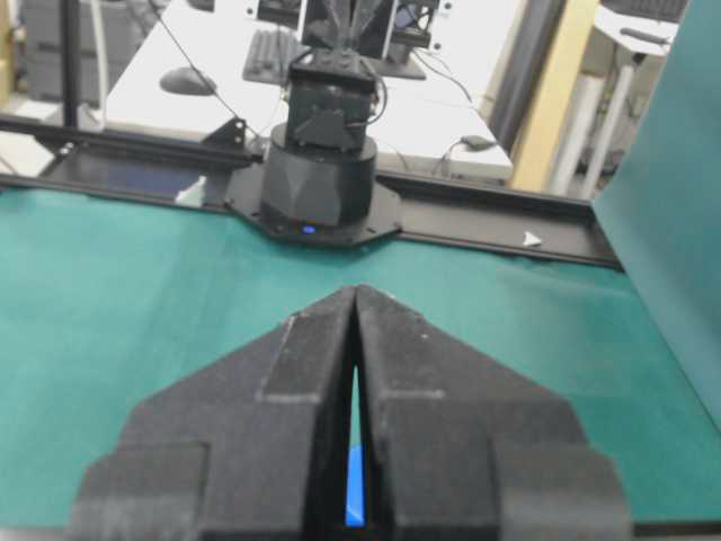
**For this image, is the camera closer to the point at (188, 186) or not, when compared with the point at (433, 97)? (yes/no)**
Yes.

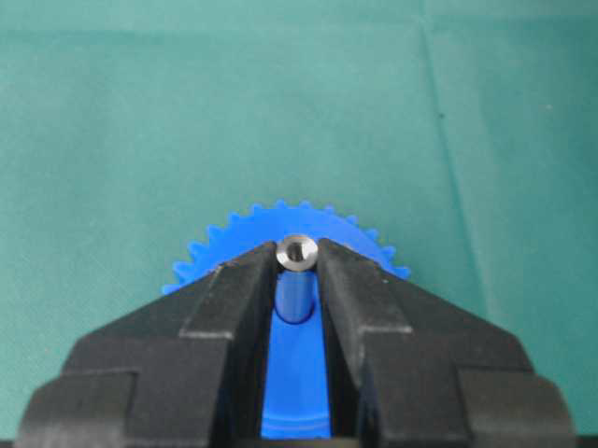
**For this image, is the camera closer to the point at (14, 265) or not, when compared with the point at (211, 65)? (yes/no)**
Yes.

